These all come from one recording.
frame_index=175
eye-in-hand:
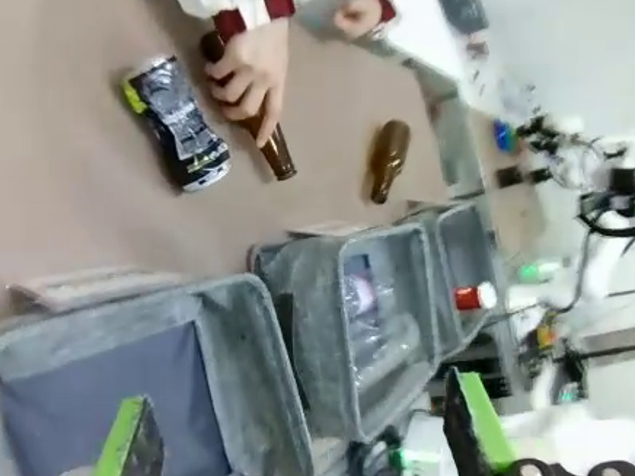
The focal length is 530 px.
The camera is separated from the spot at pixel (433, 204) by 40.7 in.
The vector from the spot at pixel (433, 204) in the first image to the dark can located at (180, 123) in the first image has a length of 26.1 in.
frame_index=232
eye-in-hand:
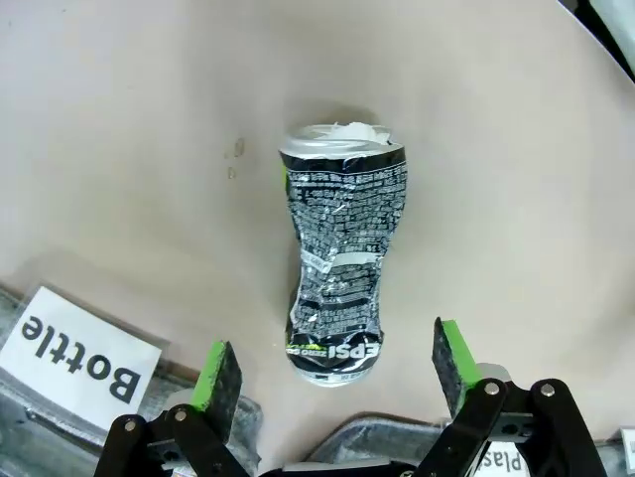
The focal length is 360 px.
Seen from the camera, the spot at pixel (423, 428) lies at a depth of 11.5 in.
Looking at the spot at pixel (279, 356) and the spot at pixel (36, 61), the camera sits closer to the spot at pixel (36, 61).
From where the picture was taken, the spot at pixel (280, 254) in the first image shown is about 22.2 in away.
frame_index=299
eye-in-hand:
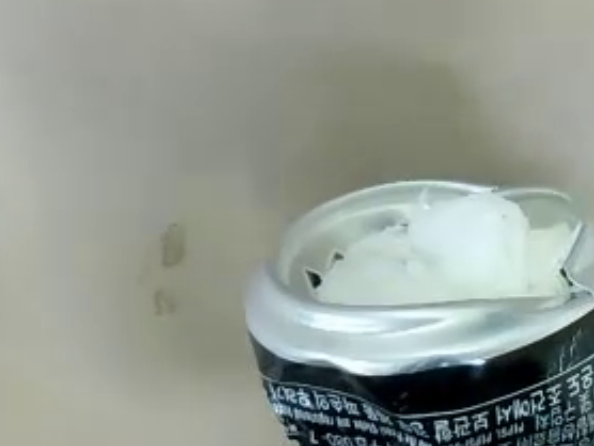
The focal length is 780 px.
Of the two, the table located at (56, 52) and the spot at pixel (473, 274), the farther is the table located at (56, 52).
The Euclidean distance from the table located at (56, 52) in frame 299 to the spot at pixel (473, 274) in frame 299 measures 4.0 in.
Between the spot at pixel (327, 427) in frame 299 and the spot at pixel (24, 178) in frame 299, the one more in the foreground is the spot at pixel (327, 427) in frame 299.
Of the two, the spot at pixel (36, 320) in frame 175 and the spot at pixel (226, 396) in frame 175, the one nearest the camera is the spot at pixel (36, 320) in frame 175.
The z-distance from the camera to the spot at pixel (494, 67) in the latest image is 6.0 in.
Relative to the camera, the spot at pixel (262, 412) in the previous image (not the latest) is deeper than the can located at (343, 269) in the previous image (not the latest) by 4.1 in.
